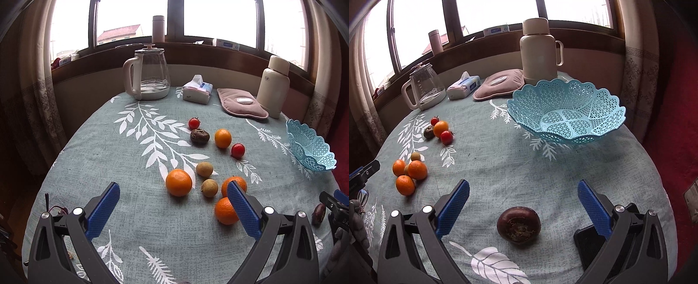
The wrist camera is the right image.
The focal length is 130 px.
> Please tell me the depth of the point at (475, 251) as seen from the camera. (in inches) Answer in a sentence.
Measured from the camera, the point at (475, 251) is 4.3 in away.
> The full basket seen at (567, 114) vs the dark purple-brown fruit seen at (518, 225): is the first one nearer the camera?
No.
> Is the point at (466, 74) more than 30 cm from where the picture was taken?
Yes.
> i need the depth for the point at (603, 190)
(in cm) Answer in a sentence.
Along the camera's viewing axis, the point at (603, 190) is 14.0 cm out.
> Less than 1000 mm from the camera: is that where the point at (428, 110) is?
Yes.
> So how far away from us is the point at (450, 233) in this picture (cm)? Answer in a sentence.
The range from the camera to the point at (450, 233) is 12.4 cm.
